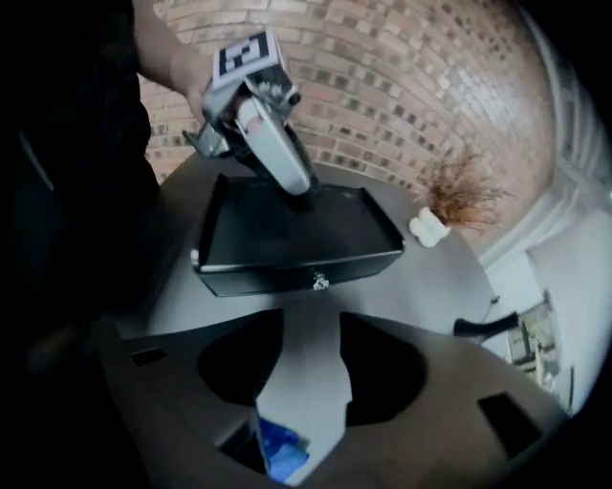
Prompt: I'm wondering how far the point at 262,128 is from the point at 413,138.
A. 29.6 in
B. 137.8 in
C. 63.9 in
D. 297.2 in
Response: A

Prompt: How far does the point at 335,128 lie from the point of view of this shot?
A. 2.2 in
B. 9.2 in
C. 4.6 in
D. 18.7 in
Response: D

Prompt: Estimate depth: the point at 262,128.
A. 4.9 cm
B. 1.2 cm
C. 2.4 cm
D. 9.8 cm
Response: D

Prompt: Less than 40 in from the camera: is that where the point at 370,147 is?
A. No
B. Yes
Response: B

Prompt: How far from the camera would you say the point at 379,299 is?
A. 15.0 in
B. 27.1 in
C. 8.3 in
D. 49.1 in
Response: C

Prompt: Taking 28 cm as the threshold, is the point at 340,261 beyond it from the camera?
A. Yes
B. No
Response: B

